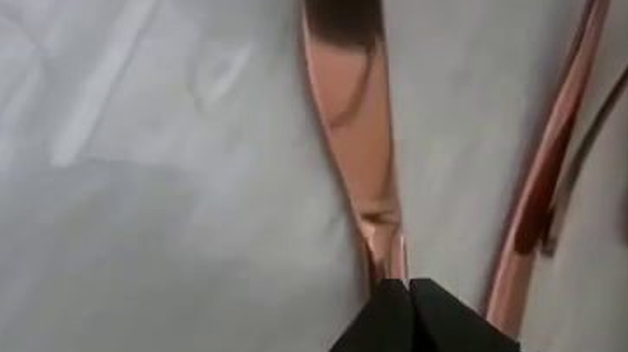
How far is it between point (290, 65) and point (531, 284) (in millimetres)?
85

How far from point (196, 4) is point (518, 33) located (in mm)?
85

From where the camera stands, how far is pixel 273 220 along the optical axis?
126 millimetres

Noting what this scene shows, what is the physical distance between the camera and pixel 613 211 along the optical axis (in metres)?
0.158

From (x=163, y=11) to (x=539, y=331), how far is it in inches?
4.82

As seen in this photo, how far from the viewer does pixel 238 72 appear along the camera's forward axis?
126mm

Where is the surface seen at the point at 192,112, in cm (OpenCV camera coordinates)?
(-2.5, -1.3, 12.2)

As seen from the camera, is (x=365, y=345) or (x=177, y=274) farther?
(x=177, y=274)

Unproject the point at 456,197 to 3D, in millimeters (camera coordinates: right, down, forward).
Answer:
(36, 6, 142)

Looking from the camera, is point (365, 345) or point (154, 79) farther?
point (154, 79)

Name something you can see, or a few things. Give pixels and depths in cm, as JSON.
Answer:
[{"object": "knife", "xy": [341, 11], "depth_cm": 12.7}]

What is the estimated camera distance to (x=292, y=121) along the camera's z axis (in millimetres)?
129

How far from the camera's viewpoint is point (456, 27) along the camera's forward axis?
14.6 centimetres

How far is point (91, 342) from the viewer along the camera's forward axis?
0.368ft

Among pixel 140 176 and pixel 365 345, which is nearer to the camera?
pixel 365 345

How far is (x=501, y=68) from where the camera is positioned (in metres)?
0.149

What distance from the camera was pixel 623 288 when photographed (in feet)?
0.514

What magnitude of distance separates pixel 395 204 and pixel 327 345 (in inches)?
1.42
